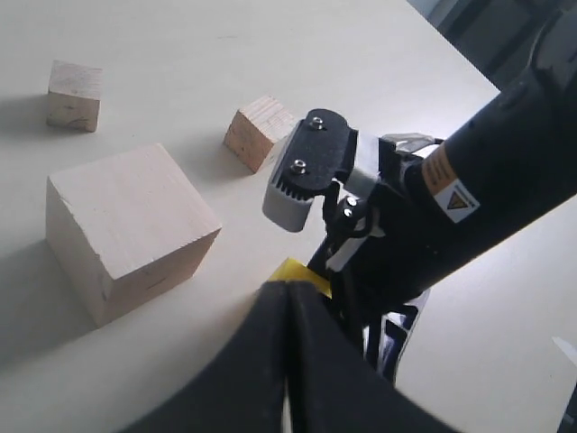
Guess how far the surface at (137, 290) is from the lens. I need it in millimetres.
293 millimetres
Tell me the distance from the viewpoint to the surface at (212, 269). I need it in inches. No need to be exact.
15 inches
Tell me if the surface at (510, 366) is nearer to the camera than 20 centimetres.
No
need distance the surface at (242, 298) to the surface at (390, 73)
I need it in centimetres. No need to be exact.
47 centimetres
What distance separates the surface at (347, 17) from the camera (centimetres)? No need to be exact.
73 centimetres
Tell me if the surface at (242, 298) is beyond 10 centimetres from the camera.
Yes
